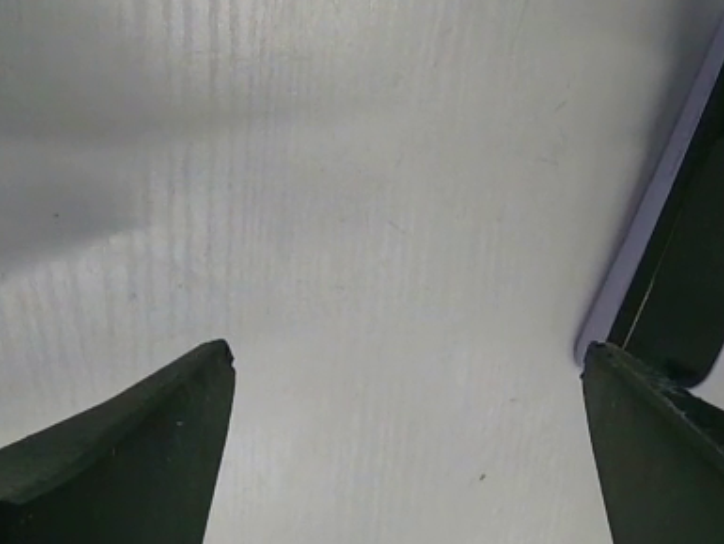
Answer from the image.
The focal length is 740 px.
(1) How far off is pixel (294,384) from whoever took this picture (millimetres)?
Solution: About 214 mm.
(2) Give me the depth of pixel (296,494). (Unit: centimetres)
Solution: Close to 23.3 cm.
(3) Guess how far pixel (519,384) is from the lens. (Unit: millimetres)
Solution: Somewhere near 265 mm.
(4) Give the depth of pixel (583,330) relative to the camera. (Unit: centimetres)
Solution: Depth: 26.9 cm.
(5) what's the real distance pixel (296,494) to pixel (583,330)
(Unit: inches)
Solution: Estimated: 4.7 in.
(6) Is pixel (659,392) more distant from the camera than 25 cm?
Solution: No
